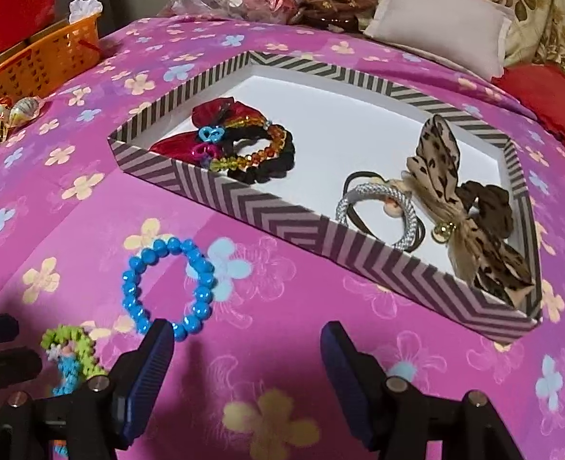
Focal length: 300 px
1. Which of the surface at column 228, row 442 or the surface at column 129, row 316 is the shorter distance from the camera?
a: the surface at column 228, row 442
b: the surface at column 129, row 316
a
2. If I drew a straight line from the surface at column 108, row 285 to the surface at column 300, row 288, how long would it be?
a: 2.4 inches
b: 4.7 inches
b
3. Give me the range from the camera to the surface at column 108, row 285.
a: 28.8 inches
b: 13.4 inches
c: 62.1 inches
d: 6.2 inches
d
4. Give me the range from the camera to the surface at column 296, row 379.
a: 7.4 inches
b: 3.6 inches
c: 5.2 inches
c
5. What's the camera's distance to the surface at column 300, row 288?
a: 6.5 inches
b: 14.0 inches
a
